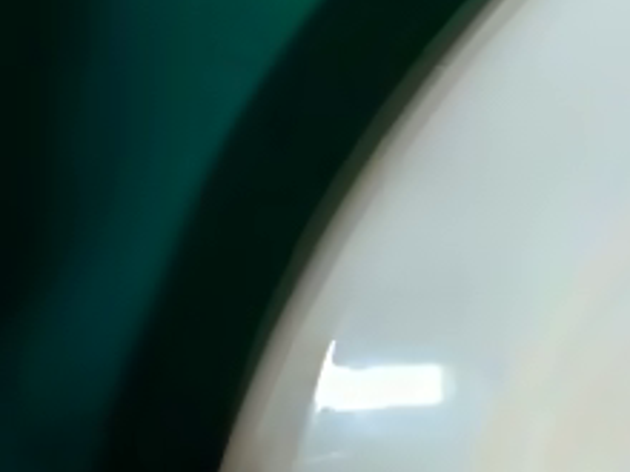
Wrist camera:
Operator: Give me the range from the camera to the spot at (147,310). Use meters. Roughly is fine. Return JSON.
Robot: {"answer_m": 0.08}
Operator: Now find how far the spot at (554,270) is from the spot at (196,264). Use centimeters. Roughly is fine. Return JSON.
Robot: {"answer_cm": 4}
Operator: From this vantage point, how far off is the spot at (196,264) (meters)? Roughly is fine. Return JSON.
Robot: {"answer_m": 0.08}
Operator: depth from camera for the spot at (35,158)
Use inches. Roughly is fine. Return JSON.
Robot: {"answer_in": 3}
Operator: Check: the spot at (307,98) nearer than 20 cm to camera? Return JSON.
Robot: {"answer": true}
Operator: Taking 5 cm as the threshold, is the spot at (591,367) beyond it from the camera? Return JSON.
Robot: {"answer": true}
